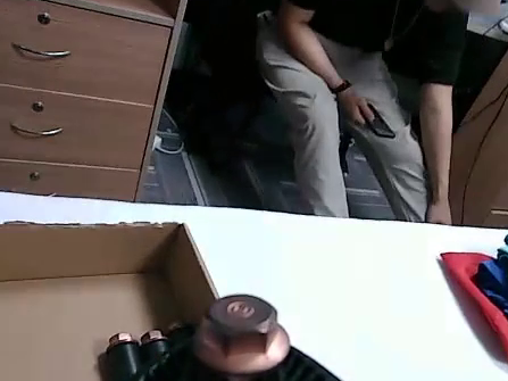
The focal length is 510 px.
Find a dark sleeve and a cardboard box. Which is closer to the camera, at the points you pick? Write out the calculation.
Dark sleeve: at (441, 32), depth ≈ 129.0 cm
Cardboard box: at (38, 295), depth ≈ 34.9 cm
Comparison: 34.9 < 129.0
Closer to the camera: cardboard box
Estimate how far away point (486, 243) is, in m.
0.589
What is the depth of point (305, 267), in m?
0.463
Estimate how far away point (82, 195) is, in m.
1.239
